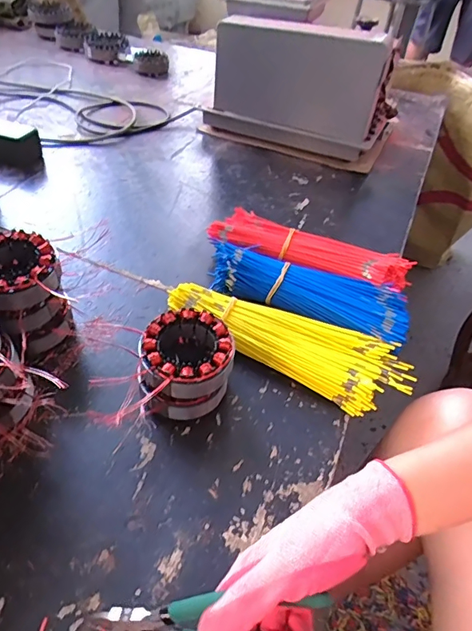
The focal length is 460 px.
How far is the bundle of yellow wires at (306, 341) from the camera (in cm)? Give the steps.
Opposite edges: (169, 290), (376, 409)
Physical size ~ 26.6 cm
Size in the image = sqrt((376 - 169)**2 + (409 - 290)**2) = 239 px
Distance from the camera = focal length * physical size / size in the image = 460 * 26.6 / 239 = 51.2 cm
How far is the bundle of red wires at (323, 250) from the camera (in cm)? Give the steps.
Opposite edges: (211, 222), (407, 281)
Physical size ~ 27.6 cm
Size in the image = sqrt((407 - 211)**2 + (281 - 222)**2) = 205 px
Distance from the camera = focal length * physical size / size in the image = 460 * 27.6 / 205 = 61.9 cm
